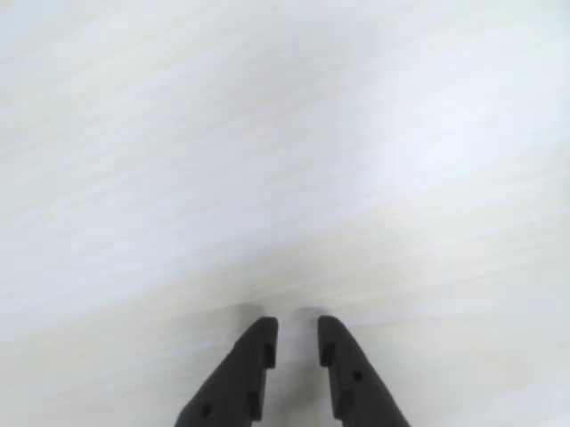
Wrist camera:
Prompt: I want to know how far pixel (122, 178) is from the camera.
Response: Looks like 131 mm.

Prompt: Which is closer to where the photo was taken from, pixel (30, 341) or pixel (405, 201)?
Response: I'd say pixel (405, 201).

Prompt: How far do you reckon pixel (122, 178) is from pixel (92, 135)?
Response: Around 23 mm, point to point.

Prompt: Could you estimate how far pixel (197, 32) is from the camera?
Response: It's roughly 124 mm from the lens.

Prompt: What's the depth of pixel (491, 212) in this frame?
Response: About 109 mm from the camera.

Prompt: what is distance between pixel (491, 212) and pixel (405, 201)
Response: That's roughly 28 mm.

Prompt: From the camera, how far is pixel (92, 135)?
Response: Roughly 133 mm from the viewpoint.

